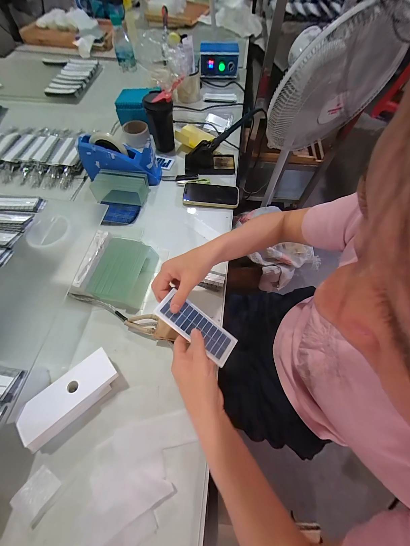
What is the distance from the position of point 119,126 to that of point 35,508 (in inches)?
38.32

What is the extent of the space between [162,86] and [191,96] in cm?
14.0

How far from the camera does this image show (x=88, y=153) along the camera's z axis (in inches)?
21.00

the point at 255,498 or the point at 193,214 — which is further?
the point at 193,214

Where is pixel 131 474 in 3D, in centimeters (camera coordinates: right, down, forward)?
(-11.1, 30.7, 29.4)

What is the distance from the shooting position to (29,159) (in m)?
0.591

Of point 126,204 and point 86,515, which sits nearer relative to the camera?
point 86,515

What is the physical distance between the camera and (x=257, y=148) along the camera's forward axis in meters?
1.219

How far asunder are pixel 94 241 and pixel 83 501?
1.425 ft

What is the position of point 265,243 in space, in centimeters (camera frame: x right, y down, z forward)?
(12.8, -6.2, 40.7)

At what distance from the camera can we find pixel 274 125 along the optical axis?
0.692 m

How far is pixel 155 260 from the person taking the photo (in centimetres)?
48.3

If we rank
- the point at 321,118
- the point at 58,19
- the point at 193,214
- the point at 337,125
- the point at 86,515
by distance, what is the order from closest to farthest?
the point at 86,515, the point at 193,214, the point at 321,118, the point at 337,125, the point at 58,19

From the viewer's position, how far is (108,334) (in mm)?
402

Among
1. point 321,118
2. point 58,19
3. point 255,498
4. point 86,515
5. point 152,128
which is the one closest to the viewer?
point 255,498

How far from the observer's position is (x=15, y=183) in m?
0.602

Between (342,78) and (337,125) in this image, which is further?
(337,125)

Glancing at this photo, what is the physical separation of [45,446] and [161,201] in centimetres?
58.3

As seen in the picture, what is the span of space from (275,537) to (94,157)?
791 millimetres

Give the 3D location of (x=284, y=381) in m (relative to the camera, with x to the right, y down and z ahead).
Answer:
(0.168, 0.229, 0.408)

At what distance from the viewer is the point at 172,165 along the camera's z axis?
25.51 inches

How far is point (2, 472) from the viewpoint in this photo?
11.70 inches

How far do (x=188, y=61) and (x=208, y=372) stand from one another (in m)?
1.013
